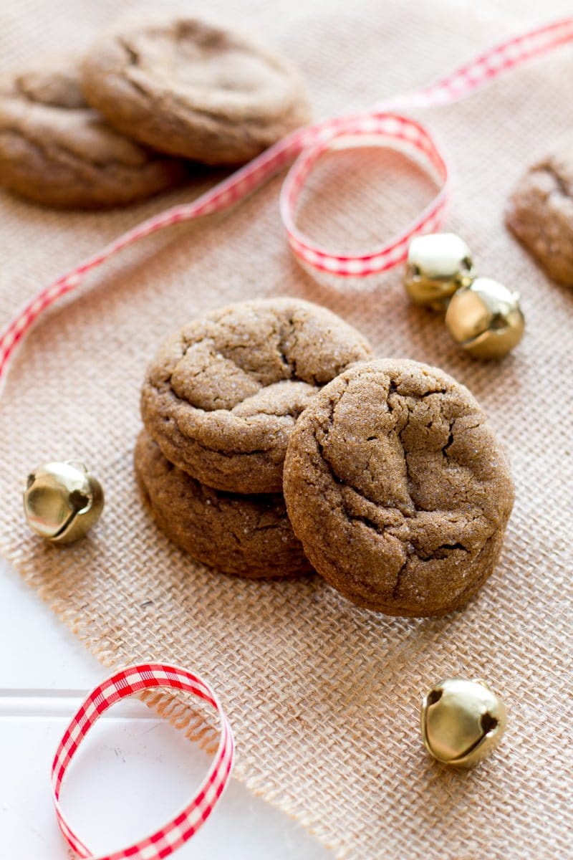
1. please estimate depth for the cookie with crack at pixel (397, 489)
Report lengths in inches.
About 13.9 in.
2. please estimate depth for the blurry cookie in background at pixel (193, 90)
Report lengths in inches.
About 17.8 in.
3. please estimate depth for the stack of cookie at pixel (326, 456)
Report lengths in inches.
About 13.7 in.
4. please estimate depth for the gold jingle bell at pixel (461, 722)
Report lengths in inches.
About 13.5 in.
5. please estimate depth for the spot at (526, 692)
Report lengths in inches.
About 14.4 in.
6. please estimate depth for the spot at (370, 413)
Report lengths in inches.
About 13.9 in.
